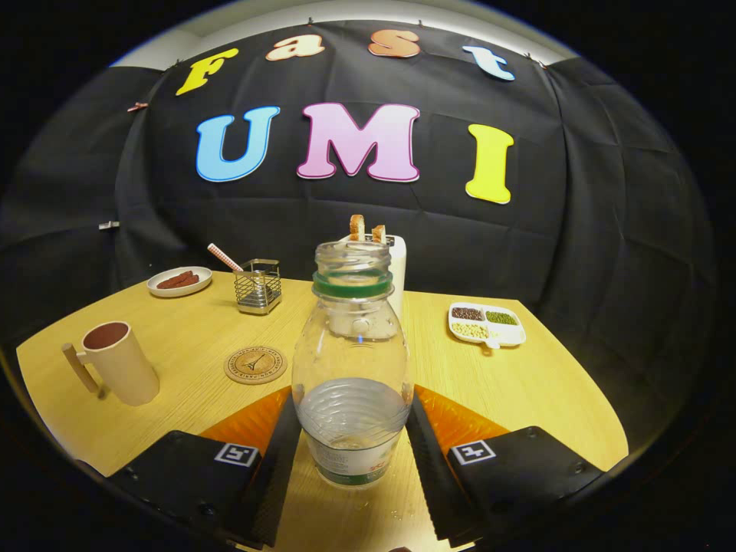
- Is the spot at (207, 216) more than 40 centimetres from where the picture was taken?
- Yes.
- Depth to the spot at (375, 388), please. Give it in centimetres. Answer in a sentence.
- From where the picture was taken, the spot at (375, 388) is about 9.5 centimetres away.
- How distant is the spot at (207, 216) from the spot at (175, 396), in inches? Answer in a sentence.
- As the crow flies, the spot at (175, 396) to the spot at (207, 216) is 28.7 inches.
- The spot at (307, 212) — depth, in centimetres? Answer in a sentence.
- From where the picture was taken, the spot at (307, 212) is about 69.9 centimetres away.
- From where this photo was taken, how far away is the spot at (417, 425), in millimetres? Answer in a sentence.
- From where the picture was taken, the spot at (417, 425) is about 96 millimetres away.
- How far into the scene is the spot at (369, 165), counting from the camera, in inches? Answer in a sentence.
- The spot at (369, 165) lies at roughly 25.6 inches from the camera.
